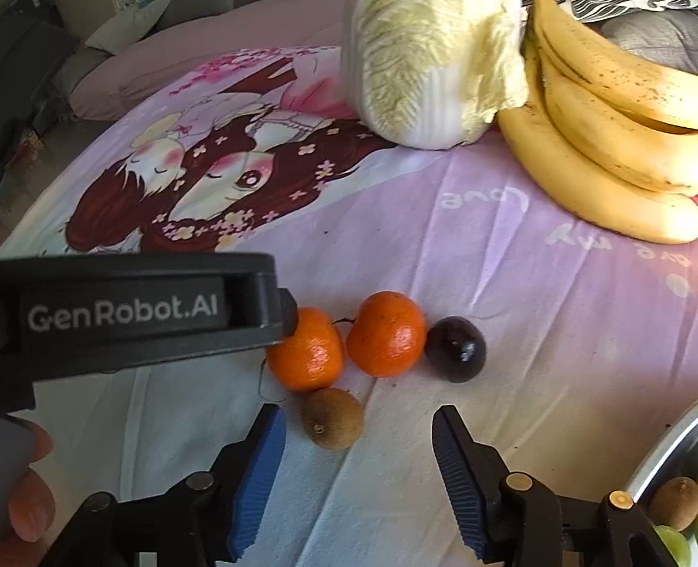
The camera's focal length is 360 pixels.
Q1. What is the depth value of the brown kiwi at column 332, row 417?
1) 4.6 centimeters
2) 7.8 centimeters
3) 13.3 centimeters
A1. 3

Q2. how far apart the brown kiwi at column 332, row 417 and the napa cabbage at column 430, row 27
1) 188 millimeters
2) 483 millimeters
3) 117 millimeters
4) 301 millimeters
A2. 1

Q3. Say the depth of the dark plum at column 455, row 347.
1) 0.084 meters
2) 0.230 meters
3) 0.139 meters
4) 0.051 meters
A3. 3

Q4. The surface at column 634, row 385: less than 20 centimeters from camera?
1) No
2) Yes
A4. 2

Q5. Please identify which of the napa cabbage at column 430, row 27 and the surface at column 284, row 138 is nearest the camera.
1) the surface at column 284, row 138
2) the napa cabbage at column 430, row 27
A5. 2

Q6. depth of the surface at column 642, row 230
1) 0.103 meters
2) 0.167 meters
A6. 2

